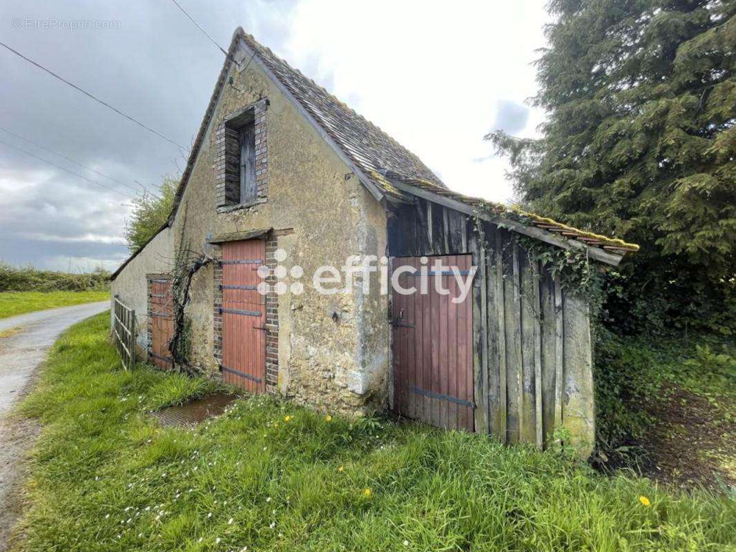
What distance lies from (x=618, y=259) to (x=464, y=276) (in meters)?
1.57

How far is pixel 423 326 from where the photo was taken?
14.2 feet

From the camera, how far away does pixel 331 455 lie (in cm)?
351

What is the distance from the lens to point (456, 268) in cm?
400

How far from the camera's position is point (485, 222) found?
377cm

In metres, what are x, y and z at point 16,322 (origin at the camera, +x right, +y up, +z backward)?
(-16.62, -2.21, -14.46)

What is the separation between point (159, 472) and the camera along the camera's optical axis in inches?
130

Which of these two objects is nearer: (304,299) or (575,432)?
(575,432)

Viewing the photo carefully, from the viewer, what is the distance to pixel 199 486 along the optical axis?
3.02 metres

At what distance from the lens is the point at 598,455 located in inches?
137

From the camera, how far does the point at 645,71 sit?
276 inches

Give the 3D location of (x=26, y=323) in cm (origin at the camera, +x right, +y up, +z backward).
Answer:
(-1610, -223, -1440)

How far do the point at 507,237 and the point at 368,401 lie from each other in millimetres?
2831

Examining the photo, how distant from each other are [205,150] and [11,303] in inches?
856

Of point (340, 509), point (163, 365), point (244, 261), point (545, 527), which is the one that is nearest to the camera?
point (545, 527)

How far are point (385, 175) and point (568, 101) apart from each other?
7.49 meters

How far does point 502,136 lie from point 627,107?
9.63 ft

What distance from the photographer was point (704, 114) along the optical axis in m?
5.92

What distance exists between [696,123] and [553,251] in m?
6.14

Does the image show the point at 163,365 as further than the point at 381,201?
Yes

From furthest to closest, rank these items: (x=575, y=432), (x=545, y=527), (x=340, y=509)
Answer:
(x=575, y=432) > (x=340, y=509) > (x=545, y=527)

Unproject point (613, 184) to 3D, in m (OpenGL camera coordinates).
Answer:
(5.52, 2.06, -6.86)

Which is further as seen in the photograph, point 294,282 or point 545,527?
point 294,282
